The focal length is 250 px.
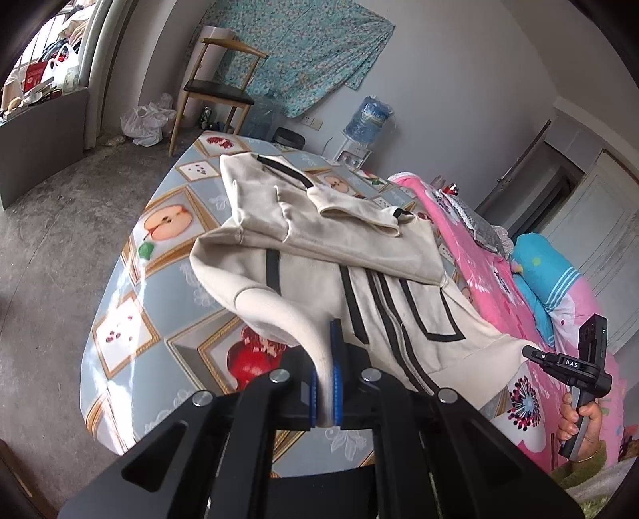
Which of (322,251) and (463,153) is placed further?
(463,153)

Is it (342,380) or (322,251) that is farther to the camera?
(322,251)

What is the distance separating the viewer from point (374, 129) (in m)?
1.690

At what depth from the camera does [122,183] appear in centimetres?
79.5

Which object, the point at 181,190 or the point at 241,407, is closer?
the point at 241,407

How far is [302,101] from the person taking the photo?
158.0 centimetres

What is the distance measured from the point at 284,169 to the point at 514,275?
1.275m

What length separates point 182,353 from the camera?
174 millimetres

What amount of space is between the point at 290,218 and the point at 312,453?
0.926 feet

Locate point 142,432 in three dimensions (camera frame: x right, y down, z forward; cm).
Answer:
(-13.3, 12.3, 11.7)

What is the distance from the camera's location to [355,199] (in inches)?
18.23

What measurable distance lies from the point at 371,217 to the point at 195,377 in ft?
1.313

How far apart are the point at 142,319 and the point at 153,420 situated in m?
0.091

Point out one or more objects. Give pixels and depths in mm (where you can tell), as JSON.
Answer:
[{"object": "water bottle", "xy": [369, 119]}, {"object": "cream jacket", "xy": [319, 255], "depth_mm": 327}, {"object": "wooden chair", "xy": [215, 83], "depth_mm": 1059}, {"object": "teal cloth", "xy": [303, 52]}]

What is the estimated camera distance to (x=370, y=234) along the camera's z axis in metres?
0.444

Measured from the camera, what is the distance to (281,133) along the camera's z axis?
1554mm

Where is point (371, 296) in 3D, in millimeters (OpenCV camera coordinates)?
(72, 38, 334)

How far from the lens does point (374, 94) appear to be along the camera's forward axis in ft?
5.284
